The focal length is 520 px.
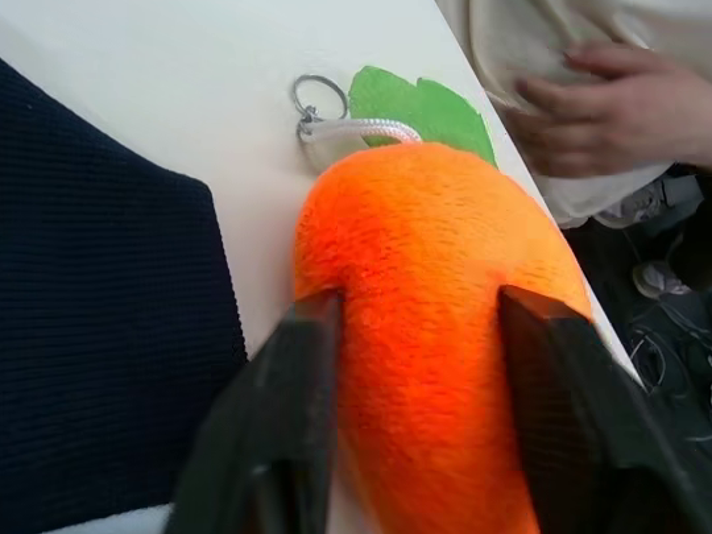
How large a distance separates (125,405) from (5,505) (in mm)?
23

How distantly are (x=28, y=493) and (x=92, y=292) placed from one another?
0.038m

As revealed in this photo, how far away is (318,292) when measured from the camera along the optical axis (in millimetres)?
101

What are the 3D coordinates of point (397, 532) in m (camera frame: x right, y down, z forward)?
(0.007, 0.047, 0.090)

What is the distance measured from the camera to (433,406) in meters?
0.087

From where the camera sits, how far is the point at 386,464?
8.9 cm

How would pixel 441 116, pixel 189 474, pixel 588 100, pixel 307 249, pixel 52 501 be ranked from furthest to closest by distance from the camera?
1. pixel 588 100
2. pixel 441 116
3. pixel 307 249
4. pixel 52 501
5. pixel 189 474

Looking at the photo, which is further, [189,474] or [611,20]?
[611,20]

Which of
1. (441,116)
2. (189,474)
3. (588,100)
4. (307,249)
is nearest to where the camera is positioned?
(189,474)

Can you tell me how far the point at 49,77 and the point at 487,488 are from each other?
0.128 m

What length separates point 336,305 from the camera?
9.4cm

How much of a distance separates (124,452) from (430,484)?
0.054m

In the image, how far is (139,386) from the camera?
0.320 ft

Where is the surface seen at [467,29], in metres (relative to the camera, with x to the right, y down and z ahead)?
(0.095, -0.201, 0.440)

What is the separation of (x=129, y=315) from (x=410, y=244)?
0.057m

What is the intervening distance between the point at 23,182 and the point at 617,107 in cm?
38.4

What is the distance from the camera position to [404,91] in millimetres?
186

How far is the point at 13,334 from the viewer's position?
93 mm

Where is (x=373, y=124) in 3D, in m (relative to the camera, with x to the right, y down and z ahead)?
(0.006, -0.043, 0.156)

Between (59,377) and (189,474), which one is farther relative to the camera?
(59,377)

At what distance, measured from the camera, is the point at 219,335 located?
0.355ft

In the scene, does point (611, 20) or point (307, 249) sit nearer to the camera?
point (307, 249)

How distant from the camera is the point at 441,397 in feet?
0.287
